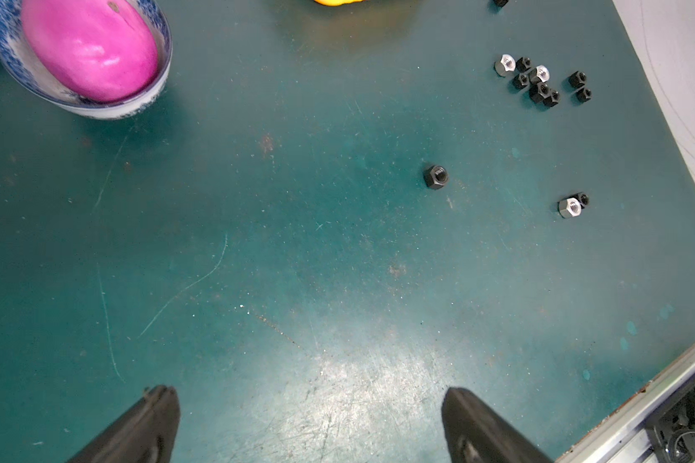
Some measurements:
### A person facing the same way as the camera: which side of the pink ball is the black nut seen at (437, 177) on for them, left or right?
Right.

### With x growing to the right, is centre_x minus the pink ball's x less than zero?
No.

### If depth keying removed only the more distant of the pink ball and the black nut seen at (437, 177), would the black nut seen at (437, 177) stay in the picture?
No.

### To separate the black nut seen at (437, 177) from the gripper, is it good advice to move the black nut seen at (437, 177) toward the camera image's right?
Yes.

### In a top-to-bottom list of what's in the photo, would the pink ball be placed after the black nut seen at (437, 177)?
No.

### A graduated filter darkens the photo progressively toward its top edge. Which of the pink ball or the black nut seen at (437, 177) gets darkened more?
The pink ball.

